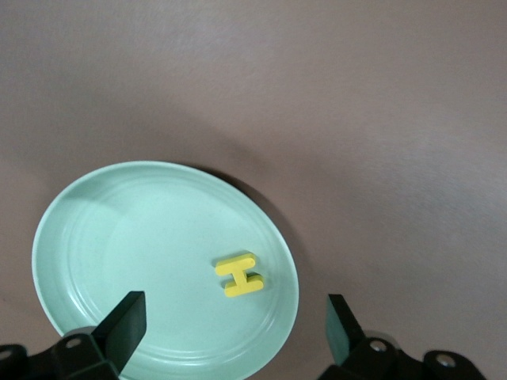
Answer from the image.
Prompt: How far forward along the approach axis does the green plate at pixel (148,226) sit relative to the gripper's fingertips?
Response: 7.4 centimetres

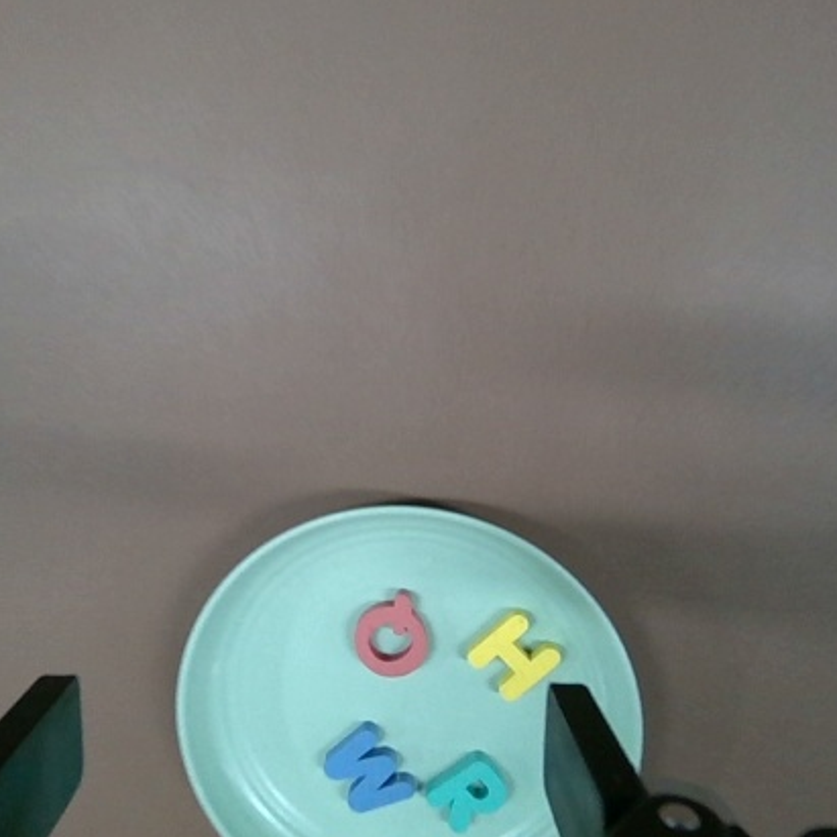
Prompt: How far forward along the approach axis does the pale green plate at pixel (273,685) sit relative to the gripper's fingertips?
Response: 19.4 centimetres

